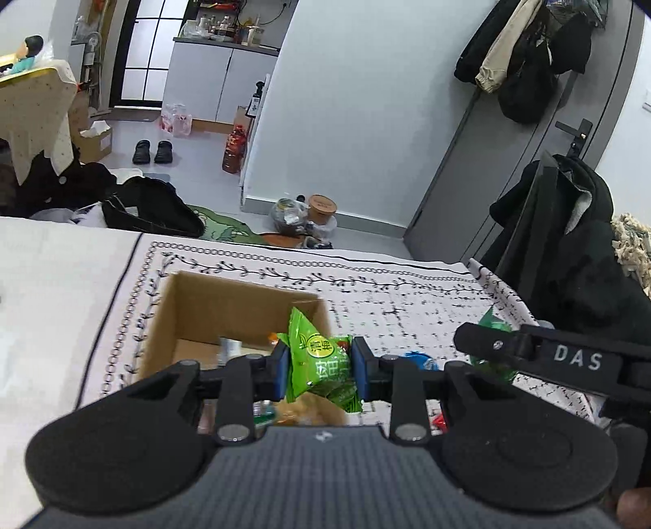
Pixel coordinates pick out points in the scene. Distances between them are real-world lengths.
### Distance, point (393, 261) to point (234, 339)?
approximately 34.6 cm

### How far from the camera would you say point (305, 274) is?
approximately 46.6 cm

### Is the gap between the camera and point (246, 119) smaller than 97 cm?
no

